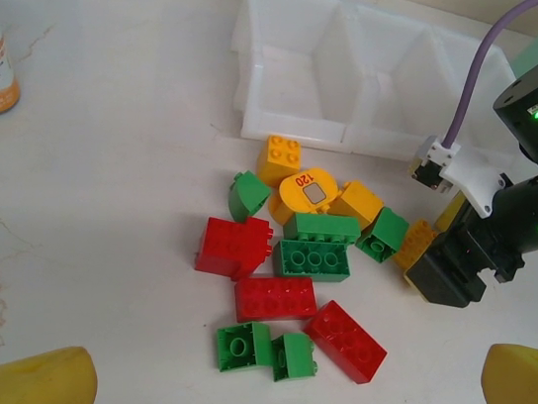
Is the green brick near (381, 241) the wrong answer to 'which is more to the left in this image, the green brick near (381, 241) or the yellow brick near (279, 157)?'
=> yes
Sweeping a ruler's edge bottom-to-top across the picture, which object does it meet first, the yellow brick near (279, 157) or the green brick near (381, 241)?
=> the green brick
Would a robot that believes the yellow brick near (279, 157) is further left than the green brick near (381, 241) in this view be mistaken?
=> no
